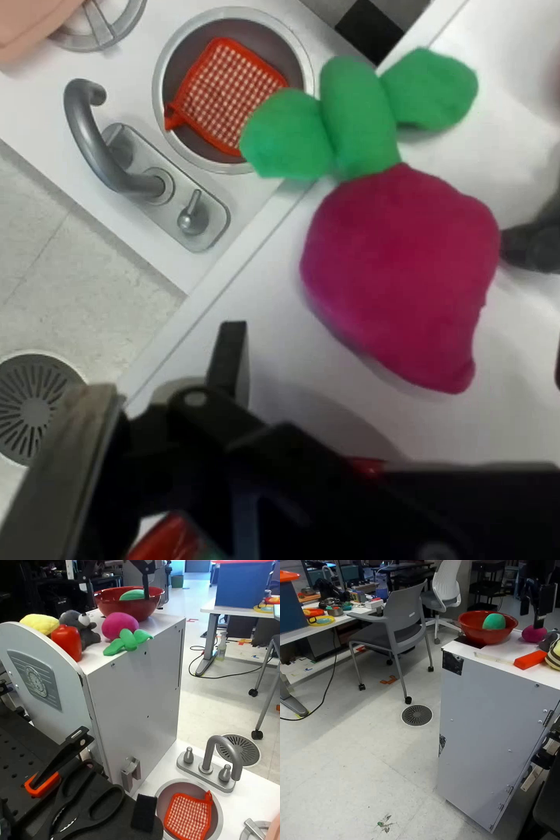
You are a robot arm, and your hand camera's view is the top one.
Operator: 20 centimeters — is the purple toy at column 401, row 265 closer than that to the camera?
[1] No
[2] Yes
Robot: 2
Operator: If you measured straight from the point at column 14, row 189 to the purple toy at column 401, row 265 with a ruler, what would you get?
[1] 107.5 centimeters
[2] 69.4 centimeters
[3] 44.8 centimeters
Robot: 1
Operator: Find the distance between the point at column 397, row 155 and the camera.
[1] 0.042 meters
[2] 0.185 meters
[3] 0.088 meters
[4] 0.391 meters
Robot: 2
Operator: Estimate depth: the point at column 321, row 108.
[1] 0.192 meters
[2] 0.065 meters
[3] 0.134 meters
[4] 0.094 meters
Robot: 1
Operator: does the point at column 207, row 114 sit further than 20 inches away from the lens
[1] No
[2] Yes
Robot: 2
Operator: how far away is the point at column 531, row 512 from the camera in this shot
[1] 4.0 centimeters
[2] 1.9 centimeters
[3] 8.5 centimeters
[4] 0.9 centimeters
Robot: 3
